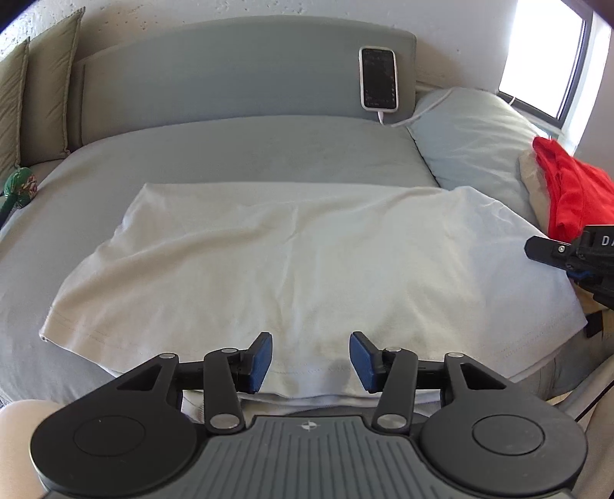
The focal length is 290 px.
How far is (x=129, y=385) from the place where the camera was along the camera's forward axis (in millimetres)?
69

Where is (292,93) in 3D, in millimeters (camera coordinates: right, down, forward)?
(-40, -400, 557)

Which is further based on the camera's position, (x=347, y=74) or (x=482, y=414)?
(x=347, y=74)

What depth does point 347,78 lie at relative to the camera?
0.538 meters

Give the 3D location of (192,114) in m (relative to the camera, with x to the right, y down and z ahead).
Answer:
(-0.282, -0.371, 0.570)

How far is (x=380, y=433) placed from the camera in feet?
0.177

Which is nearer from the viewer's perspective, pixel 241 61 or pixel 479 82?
pixel 241 61

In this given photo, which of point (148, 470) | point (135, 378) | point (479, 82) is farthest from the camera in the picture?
point (479, 82)

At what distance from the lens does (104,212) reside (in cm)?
32.9

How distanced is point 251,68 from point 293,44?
111mm

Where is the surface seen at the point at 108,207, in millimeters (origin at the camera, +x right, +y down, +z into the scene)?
(-298, -91, 338)

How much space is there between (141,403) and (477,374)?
0.099 meters

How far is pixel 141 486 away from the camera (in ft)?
0.112

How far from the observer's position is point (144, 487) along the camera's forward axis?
36mm

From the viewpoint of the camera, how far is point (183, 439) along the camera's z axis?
0.157ft

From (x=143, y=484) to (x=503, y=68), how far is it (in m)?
1.012

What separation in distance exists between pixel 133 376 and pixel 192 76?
27.11 inches

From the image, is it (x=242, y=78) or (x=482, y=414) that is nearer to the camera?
(x=482, y=414)

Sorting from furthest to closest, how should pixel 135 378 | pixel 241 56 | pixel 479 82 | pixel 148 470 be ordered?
pixel 479 82 → pixel 241 56 → pixel 135 378 → pixel 148 470

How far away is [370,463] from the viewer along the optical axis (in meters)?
0.044

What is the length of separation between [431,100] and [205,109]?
0.542 m

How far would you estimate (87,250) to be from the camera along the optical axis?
0.881 feet

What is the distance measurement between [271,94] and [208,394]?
655 mm
